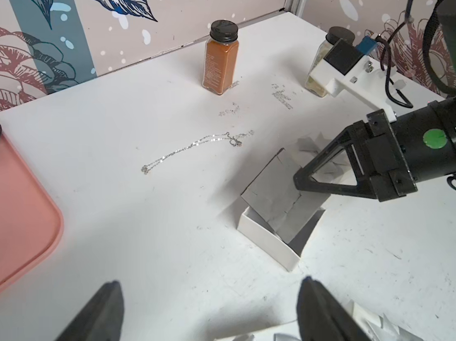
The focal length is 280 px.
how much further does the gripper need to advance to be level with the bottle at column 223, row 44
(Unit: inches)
about 14.7 in
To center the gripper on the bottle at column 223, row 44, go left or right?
right
